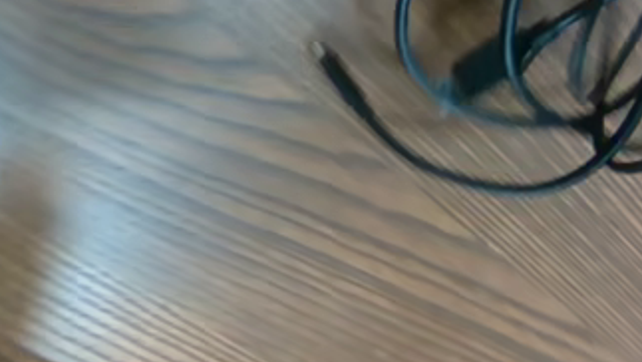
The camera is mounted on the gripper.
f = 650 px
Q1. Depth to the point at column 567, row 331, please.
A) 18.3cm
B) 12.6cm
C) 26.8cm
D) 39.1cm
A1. D)

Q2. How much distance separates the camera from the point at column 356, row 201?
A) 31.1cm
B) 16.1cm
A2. A)

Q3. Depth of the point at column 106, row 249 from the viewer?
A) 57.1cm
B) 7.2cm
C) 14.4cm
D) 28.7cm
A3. D)

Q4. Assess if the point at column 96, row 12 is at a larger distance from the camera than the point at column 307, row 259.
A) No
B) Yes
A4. A)

